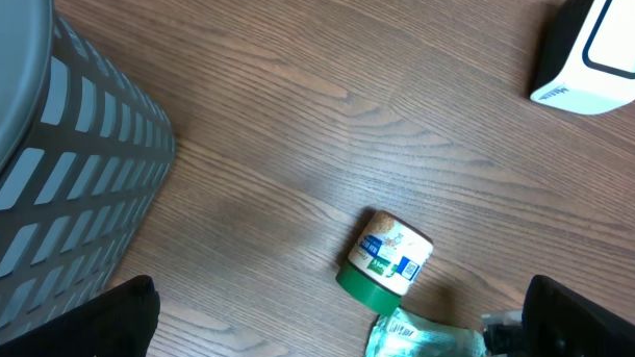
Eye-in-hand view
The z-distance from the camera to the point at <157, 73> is 14 in.
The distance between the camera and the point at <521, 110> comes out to 15 in.
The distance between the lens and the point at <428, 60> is 15 in.
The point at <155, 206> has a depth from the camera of 14 in.
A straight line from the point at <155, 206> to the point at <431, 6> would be 15 in long.
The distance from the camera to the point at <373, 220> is 13 in.
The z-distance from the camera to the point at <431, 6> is 15 in.
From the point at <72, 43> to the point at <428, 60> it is 13 in.
